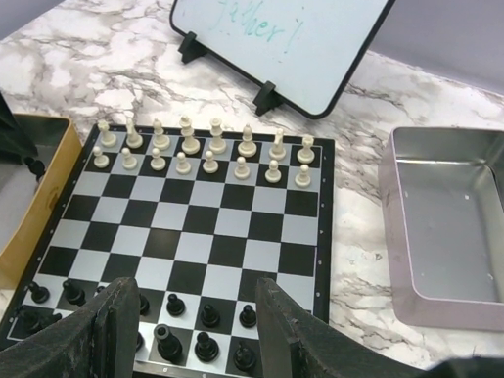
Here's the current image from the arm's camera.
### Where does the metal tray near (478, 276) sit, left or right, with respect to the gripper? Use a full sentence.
To bring the tool in line with the metal tray near (478, 276), nudge it right.

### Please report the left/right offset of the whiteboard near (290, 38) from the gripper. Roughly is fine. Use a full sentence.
Relative to the jaws, the side-to-side position of the whiteboard near (290, 38) is 0.10 m to the right.

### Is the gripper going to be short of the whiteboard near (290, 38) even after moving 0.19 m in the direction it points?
Yes

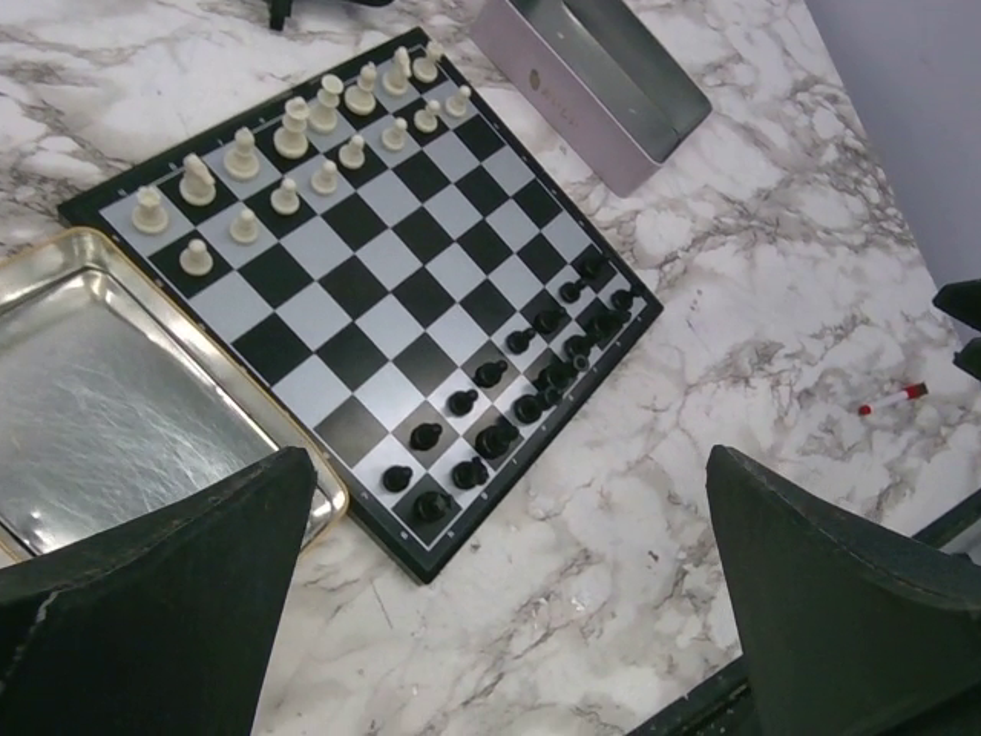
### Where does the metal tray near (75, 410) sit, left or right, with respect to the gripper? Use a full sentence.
To bring the tool in line with the metal tray near (75, 410), nudge it left.

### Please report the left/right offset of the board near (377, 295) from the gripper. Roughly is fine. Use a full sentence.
Relative to the jaws, the side-to-side position of the board near (377, 295) is 0.09 m to the left.

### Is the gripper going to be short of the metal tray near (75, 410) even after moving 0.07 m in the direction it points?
Yes

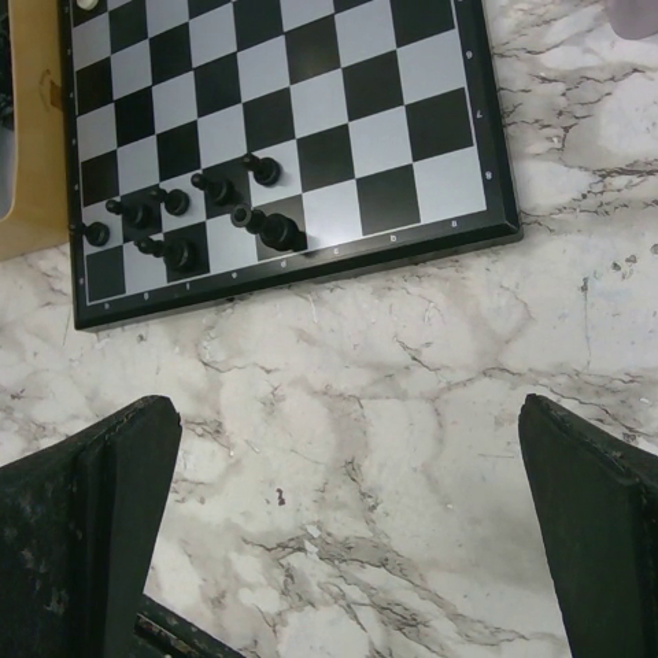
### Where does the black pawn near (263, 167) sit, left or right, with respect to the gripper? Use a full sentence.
To bring the tool in line with the black pawn near (263, 167), nudge it left.

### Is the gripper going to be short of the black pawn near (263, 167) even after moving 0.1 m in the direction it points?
Yes

